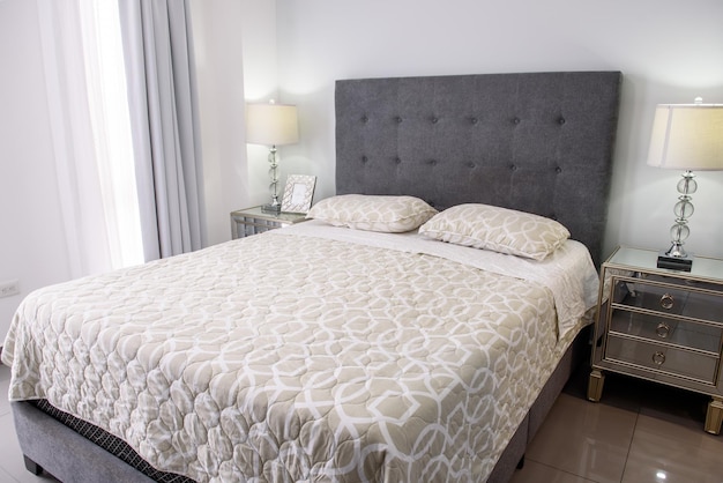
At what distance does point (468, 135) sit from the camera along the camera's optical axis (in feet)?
9.22

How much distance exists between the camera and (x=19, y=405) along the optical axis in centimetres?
181

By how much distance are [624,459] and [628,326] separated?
548 mm

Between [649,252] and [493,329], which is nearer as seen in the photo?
[493,329]

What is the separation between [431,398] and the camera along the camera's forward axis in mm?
1201

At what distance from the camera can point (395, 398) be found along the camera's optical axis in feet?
3.86

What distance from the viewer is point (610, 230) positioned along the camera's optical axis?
2635mm

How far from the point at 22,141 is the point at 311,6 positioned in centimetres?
187

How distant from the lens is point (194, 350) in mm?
1396

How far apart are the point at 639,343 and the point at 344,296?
4.37ft

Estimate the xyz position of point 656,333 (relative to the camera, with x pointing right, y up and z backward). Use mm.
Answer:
(1241, -386, -2176)

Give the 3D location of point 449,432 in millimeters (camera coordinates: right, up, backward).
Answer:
(210, -455, -1231)

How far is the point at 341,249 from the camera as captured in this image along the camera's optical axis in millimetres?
2480

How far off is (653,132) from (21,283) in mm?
3223

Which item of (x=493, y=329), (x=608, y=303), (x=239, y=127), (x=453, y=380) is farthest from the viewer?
(x=239, y=127)

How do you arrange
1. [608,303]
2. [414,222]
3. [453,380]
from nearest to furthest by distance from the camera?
[453,380] → [608,303] → [414,222]

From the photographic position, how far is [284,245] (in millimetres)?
2545

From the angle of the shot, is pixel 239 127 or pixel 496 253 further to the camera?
pixel 239 127

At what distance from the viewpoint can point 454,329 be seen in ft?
5.10

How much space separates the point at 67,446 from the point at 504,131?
2.34m

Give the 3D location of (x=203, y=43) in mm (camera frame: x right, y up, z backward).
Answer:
(-1026, 1289, -3369)

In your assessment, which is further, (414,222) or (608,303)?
(414,222)

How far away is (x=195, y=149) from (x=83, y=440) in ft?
6.69
